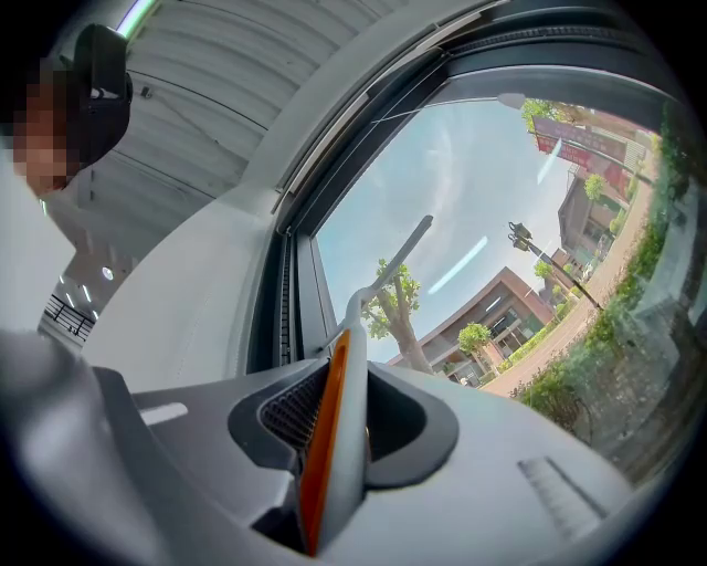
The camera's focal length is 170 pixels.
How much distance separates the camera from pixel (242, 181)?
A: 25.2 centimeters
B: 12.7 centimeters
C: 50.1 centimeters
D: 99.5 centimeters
D: 99.5 centimeters
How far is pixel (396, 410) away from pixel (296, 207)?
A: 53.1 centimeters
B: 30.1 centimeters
A: 53.1 centimeters
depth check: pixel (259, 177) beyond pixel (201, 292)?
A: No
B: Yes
B: Yes
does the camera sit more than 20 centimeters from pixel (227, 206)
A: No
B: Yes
B: Yes
